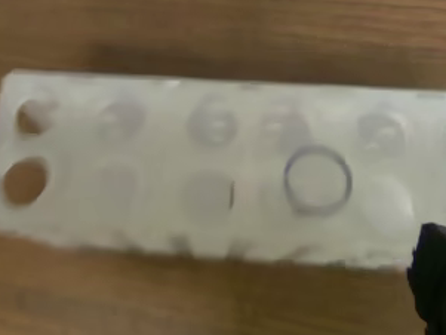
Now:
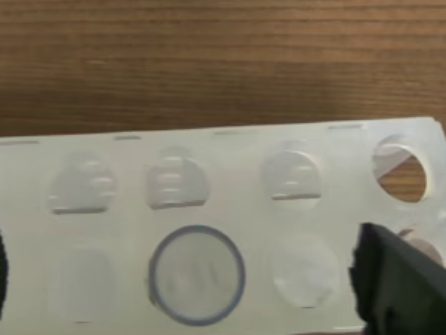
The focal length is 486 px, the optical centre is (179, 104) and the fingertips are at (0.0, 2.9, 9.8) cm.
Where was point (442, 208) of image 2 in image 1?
out of view
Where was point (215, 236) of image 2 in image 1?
[330, 157]
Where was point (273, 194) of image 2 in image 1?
[364, 147]
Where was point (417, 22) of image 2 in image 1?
out of view
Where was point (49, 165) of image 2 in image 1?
[188, 102]
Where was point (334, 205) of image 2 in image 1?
[415, 159]
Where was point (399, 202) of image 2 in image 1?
out of view
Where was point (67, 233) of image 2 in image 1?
[199, 157]
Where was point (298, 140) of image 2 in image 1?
[390, 103]
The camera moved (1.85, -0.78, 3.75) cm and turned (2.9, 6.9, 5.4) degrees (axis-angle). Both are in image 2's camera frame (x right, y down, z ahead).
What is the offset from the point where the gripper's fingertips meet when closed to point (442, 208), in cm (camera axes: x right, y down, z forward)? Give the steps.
In image 1: out of view, so can't triangulate
Depth ~ 13.2 cm
Right of the camera = (x - centre x) * depth / focal length = (442 - 179) * 13.2 / 486 = 7.1 cm
Down from the camera = (y - centre y) * depth / focal length = (208 - 104) * 13.2 / 486 = 2.8 cm
Offset = (right, down, depth) - fingertips = (7.1, 2.8, 13.2) - (0.0, 2.9, 9.8) = (7.1, -0.1, 3.4) cm
If I closed now, would that point be between the fingertips? no
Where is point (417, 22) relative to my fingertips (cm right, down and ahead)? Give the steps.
In image 1: out of view, so can't triangulate
Depth ~ 26.5 cm
Right of the camera = (x - centre x) * depth / focal length = (417 - 179) * 26.5 / 486 = 13.0 cm
Down from the camera = (y - centre y) * depth / focal length = (22 - 104) * 26.5 / 486 = -4.5 cm
Offset = (right, down, depth) - fingertips = (13.0, -4.5, 26.5) - (0.0, 2.9, 9.8) = (13.0, -7.4, 16.7) cm
If I closed now, would that point be between the fingertips? no
